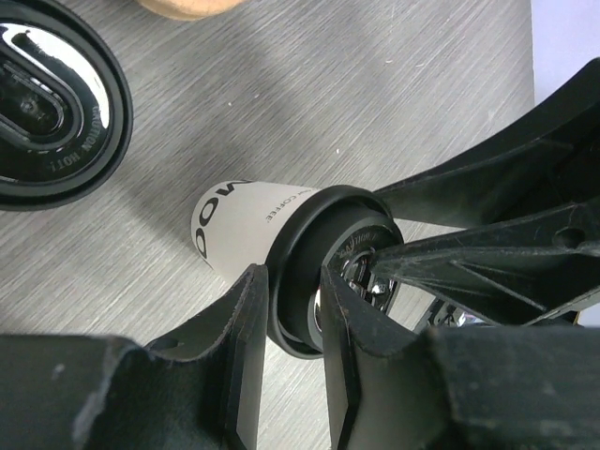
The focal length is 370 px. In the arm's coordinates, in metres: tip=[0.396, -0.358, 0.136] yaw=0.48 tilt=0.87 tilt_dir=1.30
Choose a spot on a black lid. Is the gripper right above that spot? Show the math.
Black lid: at (66, 97)
Going straight down, the gripper lands at: (283, 267)
Offset right in the image ≈ -0.059 m
Offset up in the image ≈ 0.068 m
Image right, in the arm's axes = (cos(yaw), sin(yaw)) = (cos(0.48), sin(0.48)) = (0.887, 0.462)
Image up, in the arm's axes = (-sin(yaw), cos(yaw)) = (-0.462, 0.887)
Move = offset right * image right + offset up * image up = -0.059 * (0.887, 0.462) + 0.068 * (-0.462, 0.887) = (-0.084, 0.033) m
New position = tip + move = (0.396, -0.358) + (-0.084, 0.033) = (0.312, -0.325) m
Length of the move = sqrt((-0.084)^2 + 0.033^2) = 0.090 m
Lined up (within 0.02 m)? 0.090 >= 0.02, so no
